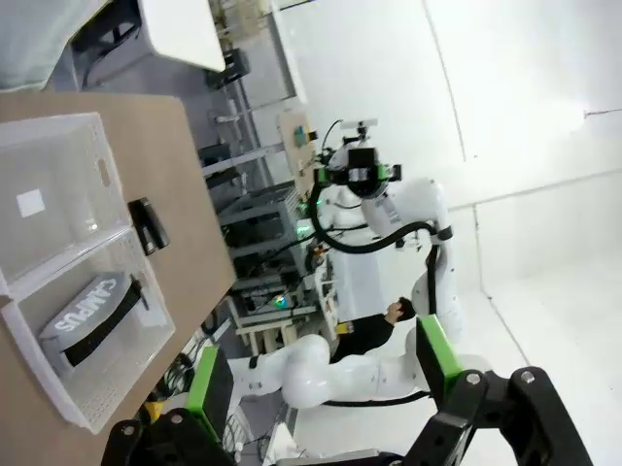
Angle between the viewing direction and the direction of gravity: 78°
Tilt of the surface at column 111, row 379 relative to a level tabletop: 84°
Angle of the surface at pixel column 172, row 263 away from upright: 90°
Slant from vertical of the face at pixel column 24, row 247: 89°
